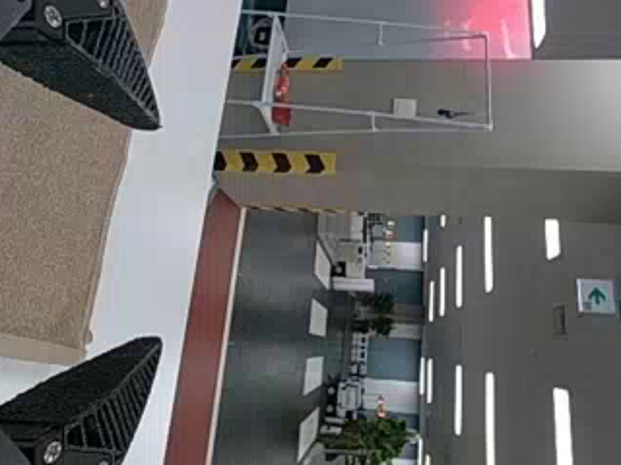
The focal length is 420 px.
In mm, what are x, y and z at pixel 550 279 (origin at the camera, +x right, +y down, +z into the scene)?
(2311, 459, 3957)

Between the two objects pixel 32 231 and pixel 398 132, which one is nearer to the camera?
pixel 32 231

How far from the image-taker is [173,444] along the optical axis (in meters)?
2.37

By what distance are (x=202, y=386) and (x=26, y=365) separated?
8.450ft

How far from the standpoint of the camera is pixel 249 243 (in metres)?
3.49

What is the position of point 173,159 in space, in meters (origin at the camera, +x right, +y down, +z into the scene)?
(-0.181, -0.097, 0.566)

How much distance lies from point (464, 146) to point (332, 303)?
7222mm

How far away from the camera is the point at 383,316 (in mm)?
13402

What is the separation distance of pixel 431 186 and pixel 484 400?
4.97 metres

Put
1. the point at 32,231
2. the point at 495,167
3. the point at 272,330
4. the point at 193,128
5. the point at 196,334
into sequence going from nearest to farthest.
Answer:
the point at 32,231
the point at 193,128
the point at 495,167
the point at 196,334
the point at 272,330

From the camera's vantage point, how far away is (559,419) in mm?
3529

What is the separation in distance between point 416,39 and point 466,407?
656.1 cm

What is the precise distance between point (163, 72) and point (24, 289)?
0.32m

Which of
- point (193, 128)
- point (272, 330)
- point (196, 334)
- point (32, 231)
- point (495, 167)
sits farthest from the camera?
point (272, 330)

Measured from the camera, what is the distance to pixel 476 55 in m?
2.38

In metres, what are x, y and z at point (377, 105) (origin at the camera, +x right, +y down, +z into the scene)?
(0.378, -0.716, 2.354)

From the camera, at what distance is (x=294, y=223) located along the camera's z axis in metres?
5.11

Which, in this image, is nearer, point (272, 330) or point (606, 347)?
point (606, 347)

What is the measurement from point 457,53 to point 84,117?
2447 mm

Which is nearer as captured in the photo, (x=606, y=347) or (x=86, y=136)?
(x=86, y=136)

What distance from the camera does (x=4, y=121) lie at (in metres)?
0.31

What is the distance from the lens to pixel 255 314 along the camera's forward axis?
3.74 metres

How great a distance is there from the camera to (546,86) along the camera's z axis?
222.4cm
